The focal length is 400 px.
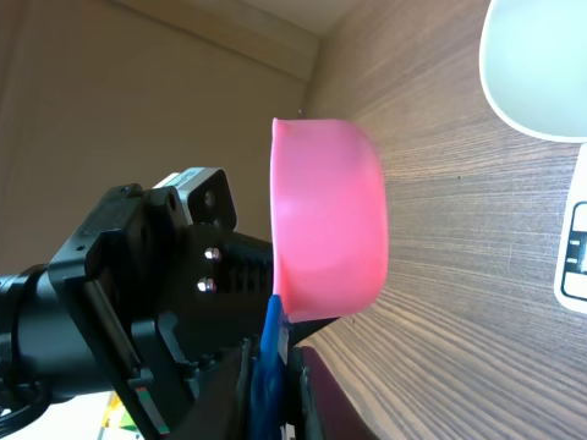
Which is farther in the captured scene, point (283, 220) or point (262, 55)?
point (262, 55)

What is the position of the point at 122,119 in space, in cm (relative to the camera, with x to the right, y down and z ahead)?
(-34.8, -20.5, 78.7)

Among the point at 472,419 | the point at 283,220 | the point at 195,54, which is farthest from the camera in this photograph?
the point at 195,54

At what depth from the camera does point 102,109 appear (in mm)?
776

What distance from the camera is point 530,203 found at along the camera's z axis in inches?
11.48

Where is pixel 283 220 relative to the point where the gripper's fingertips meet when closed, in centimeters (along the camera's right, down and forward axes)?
(0.2, -3.5, 1.5)

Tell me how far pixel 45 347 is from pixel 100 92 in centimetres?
76.1

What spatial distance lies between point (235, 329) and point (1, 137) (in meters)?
0.825

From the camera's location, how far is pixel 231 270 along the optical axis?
170mm

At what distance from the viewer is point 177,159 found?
2.695ft

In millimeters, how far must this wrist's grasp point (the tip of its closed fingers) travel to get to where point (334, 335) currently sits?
427

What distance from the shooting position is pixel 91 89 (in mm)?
768

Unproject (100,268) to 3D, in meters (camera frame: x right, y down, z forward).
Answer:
(-0.065, 0.016, 0.131)

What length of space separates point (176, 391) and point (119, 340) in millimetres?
29

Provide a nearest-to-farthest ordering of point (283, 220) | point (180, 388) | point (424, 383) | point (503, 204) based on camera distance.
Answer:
point (283, 220) < point (180, 388) < point (503, 204) < point (424, 383)

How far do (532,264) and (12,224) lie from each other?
0.856 metres

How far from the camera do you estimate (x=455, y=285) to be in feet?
1.106

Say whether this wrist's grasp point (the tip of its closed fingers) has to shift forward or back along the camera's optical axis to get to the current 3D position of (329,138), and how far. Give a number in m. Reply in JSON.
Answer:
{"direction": "forward", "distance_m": 0.026}

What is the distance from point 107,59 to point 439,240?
73.4cm

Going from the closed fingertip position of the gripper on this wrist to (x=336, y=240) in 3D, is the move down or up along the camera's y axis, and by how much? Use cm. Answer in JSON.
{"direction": "up", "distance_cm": 2.9}

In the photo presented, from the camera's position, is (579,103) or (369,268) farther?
(579,103)

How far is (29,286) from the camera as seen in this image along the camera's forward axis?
15.4 cm

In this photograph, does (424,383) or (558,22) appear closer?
(558,22)

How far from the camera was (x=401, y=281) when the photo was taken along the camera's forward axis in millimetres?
405

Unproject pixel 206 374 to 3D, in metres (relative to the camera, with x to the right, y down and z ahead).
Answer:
(-0.032, 0.056, 0.142)

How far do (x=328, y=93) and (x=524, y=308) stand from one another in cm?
59.9

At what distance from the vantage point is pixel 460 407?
0.300 metres
